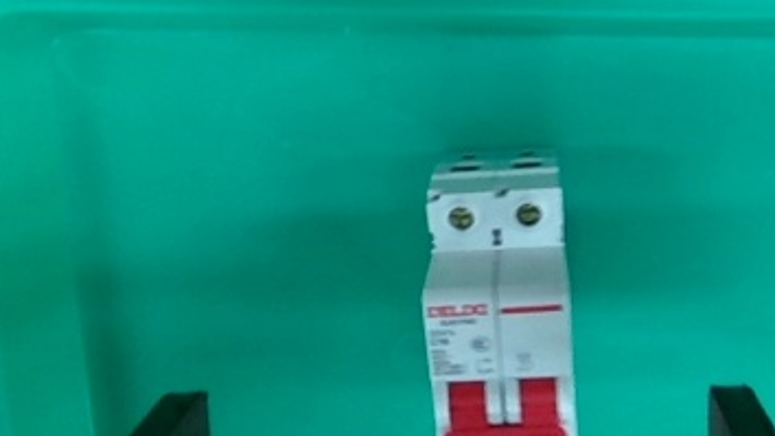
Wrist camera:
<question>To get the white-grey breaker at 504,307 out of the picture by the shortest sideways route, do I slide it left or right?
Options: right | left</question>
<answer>right</answer>
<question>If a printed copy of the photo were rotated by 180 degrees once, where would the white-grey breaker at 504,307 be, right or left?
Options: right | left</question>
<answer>left</answer>
